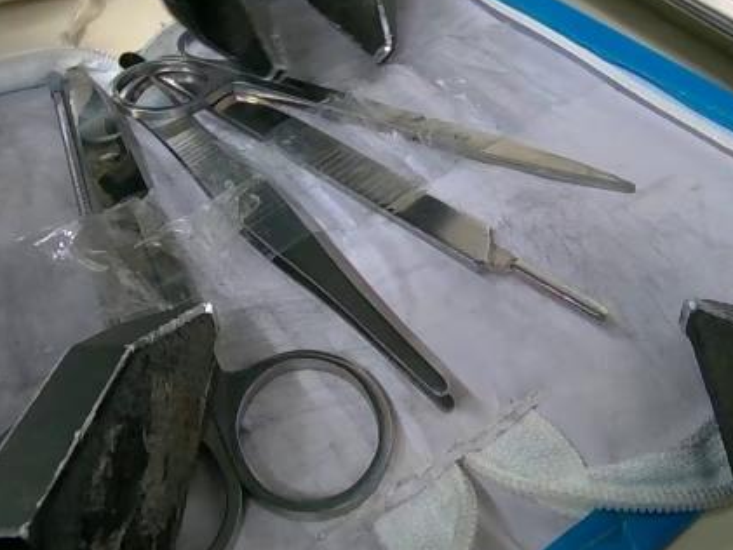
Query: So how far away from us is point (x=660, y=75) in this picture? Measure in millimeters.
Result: The depth is 142 millimeters.
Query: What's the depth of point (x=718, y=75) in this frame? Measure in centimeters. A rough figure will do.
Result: 15 centimeters or so.
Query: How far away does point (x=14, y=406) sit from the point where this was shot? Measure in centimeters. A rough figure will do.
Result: It's about 10 centimeters away.
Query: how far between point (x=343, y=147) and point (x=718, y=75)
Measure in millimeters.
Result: Estimated: 86 millimeters.
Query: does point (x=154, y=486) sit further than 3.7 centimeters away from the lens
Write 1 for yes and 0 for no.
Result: 1
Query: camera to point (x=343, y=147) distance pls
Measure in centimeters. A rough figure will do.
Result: Point (x=343, y=147) sits about 14 centimeters away.
